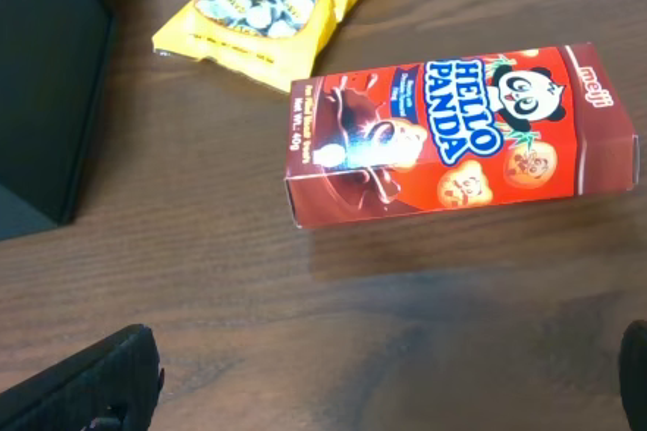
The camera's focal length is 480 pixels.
Operator: Left or right: which way must the jaws travel to line up with the yellow packet?
Robot: Left.
Operator: Left or right: which way must the jaws travel to line up with the Hello Panda box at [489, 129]?
Robot: Right.
Operator: i need the depth for the yellow packet
In meters, please.
Robot: 0.28 m.
Operator: find the forward offset of the Hello Panda box from the fingertips along the tool axis
In meters, please.
Robot: 0.11 m.
